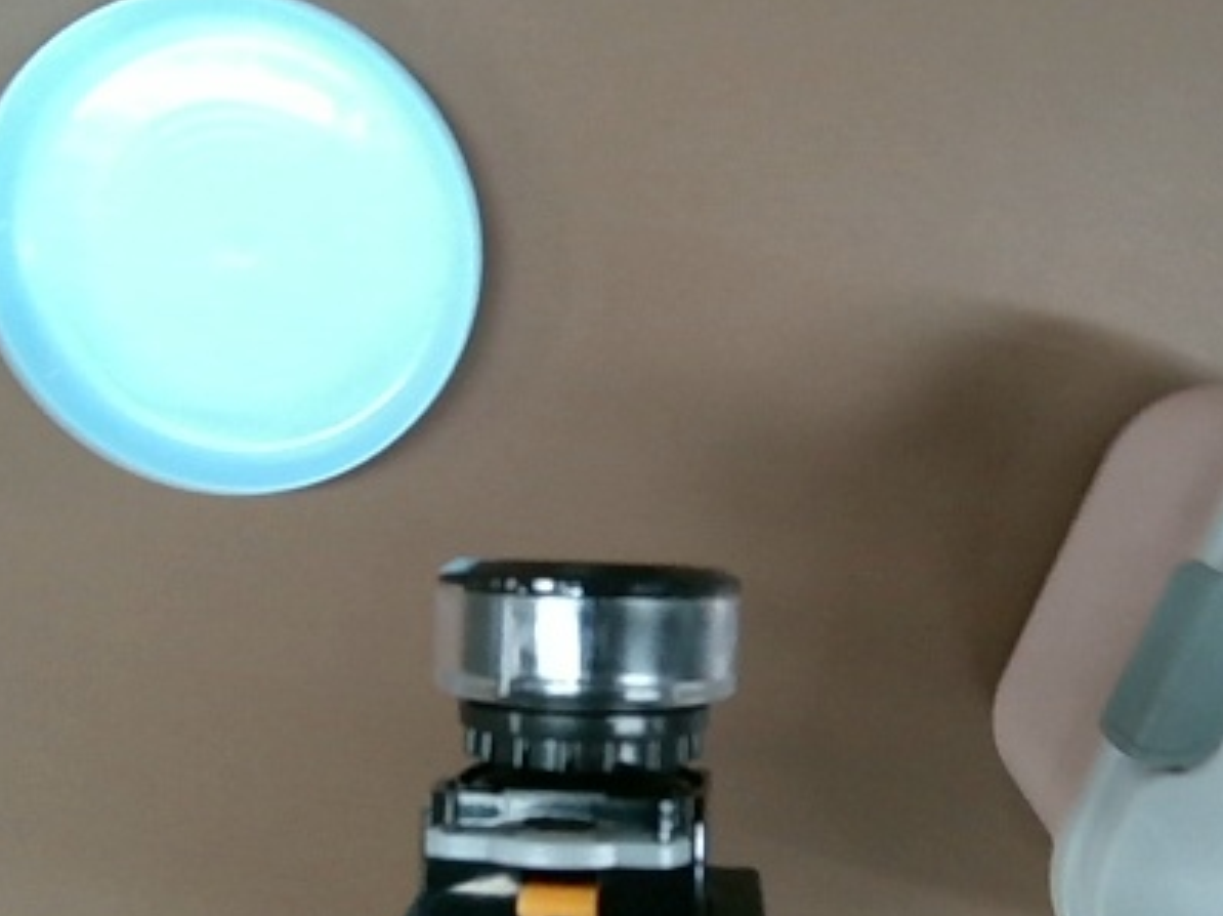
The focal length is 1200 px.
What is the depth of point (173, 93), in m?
0.442
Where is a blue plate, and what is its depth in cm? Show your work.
Location: (225, 219)
Endpoints: (39, 53), (410, 424)
Apparent size = √((410 − 39)² + (424 − 53)²) = 525 px
True size ≈ 18.6 cm
Distance from the camera = focal length × true size / apparent size = 1200 × 18.6 / 525 = 42.5 cm
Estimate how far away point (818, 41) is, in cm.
46.4
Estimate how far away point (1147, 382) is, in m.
0.512
